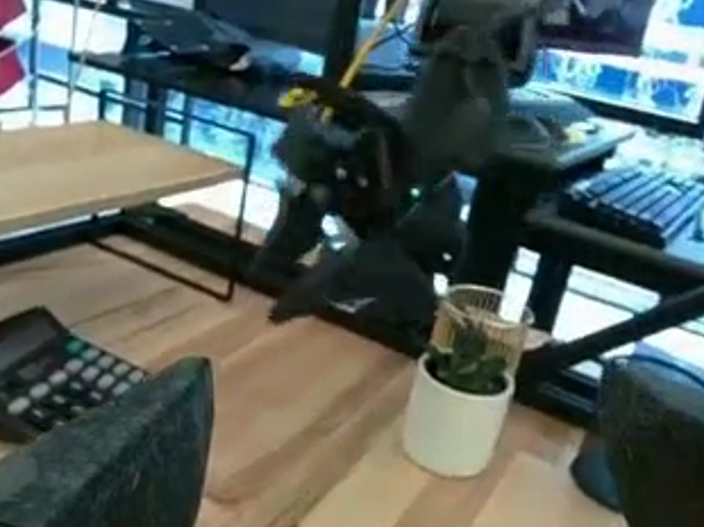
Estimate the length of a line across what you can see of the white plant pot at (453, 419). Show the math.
True size ≈ 7.5 cm
Edge pixels: (406, 409), (501, 432)
Apparent size = √((501 - 406)² + (432 - 409)²) = 98 px
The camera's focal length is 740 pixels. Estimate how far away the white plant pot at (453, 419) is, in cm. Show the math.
Distance = focal length × true size / apparent size = 740 × 7.5 / 98 = 56.6 cm
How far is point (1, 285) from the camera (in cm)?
72.7
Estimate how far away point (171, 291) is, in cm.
78.4
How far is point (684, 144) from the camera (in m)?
2.98
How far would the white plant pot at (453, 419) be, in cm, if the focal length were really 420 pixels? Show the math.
Distance = focal length × true size / apparent size = 420 × 7.5 / 98 = 32.1 cm
